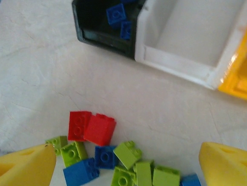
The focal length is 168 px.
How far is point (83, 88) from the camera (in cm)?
31.4
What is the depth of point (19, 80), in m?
0.376
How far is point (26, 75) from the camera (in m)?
0.372
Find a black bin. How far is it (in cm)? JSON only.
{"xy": [101, 41], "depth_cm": 28.5}
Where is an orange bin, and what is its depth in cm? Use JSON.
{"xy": [245, 83], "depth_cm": 19.1}
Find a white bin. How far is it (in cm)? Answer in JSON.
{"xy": [181, 62], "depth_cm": 22.2}
